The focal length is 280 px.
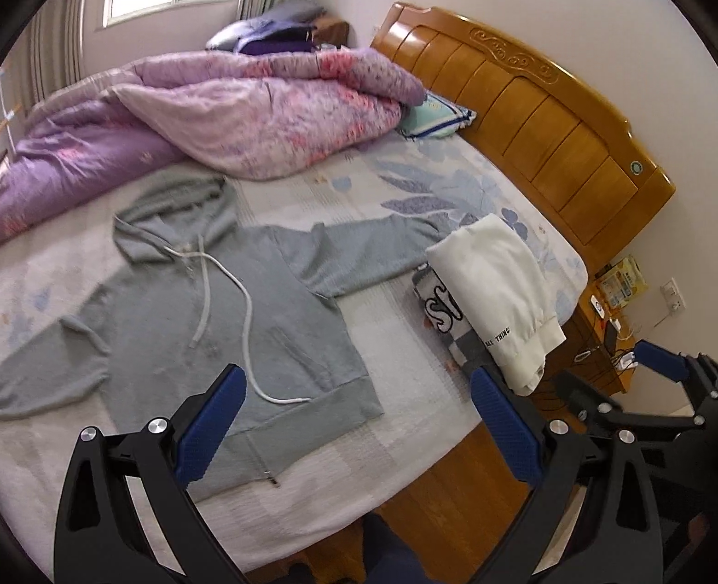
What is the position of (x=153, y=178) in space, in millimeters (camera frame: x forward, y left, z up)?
(532, 518, 286)

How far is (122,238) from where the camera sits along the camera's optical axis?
1.407ft

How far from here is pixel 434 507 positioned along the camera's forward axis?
30.18 inches

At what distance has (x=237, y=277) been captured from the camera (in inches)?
18.97

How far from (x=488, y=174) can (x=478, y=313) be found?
78.4 cm

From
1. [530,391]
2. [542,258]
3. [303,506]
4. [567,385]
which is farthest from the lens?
[542,258]

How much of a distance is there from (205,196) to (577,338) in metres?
1.26

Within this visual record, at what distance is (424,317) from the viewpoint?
1.809 ft

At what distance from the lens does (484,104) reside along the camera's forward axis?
94.9 cm

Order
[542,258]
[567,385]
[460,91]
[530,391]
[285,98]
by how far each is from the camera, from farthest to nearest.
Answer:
1. [460,91]
2. [542,258]
3. [285,98]
4. [530,391]
5. [567,385]

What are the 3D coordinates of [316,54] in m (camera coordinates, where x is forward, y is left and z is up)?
(0.672, 0.139, 0.774)

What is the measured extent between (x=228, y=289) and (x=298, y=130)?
0.45m

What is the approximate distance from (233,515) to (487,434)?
1010 millimetres

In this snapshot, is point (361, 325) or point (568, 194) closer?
point (361, 325)

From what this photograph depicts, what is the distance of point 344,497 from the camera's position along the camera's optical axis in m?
0.35

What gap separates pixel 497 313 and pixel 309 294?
33.7 centimetres

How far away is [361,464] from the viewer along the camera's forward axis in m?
0.38

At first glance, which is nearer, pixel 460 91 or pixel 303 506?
pixel 303 506

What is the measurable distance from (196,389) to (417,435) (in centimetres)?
36.7

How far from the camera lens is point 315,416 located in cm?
39.9

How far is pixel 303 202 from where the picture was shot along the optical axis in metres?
0.63

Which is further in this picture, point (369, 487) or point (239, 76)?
point (239, 76)

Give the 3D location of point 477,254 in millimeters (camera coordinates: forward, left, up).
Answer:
(509, -229, 73)
